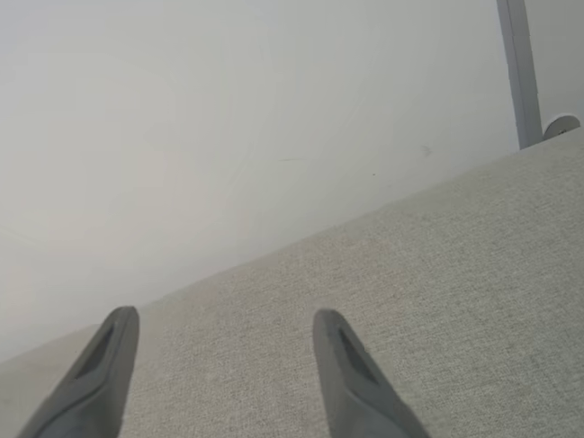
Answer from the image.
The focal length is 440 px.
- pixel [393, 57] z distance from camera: 49.5 centimetres.
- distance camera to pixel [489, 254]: 29.4 centimetres.
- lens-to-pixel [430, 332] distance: 25.8 centimetres.
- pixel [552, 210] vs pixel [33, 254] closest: Pixel [552, 210].
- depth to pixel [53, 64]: 45.1 centimetres.
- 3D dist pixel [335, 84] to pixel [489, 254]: 27.5 centimetres.
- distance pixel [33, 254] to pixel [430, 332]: 50.7 centimetres.
